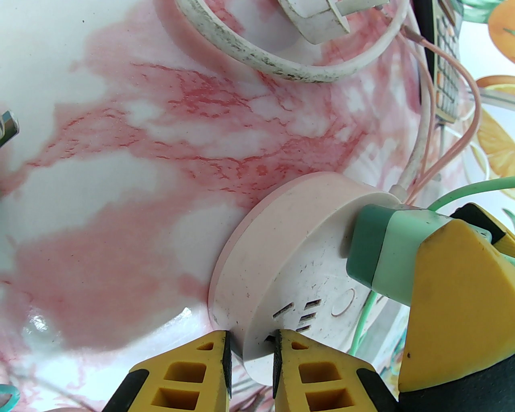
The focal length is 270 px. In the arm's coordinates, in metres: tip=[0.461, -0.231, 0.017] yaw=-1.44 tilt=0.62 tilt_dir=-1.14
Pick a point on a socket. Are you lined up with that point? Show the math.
Socket: at (290, 241)
Going straight down, the gripper lands at: (235, 332)
Offset right in the image ≈ 0.014 m
Offset up in the image ≈ 0.037 m
Image right, in the arm's axes = (cos(yaw), sin(yaw)) = (cos(-1.44), sin(-1.44)) = (0.130, -0.991)
Image up, in the arm's axes = (-sin(yaw), cos(yaw)) = (0.991, 0.130)
Move = offset right × image right + offset up × image up = 0.014 × (0.130, -0.991) + 0.037 × (0.991, 0.130) = (0.038, -0.009) m
Goal = tip + move = (0.461, -0.231) + (0.038, -0.009) = (0.499, -0.240) m
Length of the move = √(0.038² + (-0.009)²) = 0.039 m
Lined up (within 0.02 m)? 0.039 ≥ 0.02, so no
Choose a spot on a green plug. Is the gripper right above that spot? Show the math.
Green plug: at (374, 249)
Going straight down, the gripper lands at: (235, 332)
Offset right in the image ≈ 0.039 m
Offset up in the image ≈ 0.033 m
Image right, in the arm's axes = (cos(yaw), sin(yaw)) = (cos(-1.44), sin(-1.44)) = (0.130, -0.991)
Image up, in the arm's axes = (-sin(yaw), cos(yaw)) = (0.991, 0.130)
Move = offset right × image right + offset up × image up = 0.039 × (0.130, -0.991) + 0.033 × (0.991, 0.130) = (0.038, -0.034) m
Goal = tip + move = (0.461, -0.231) + (0.038, -0.034) = (0.499, -0.265) m
Length of the move = √(0.038² + (-0.034)²) = 0.051 m
Lined up (within 0.02 m)? 0.051 ≥ 0.02, so no
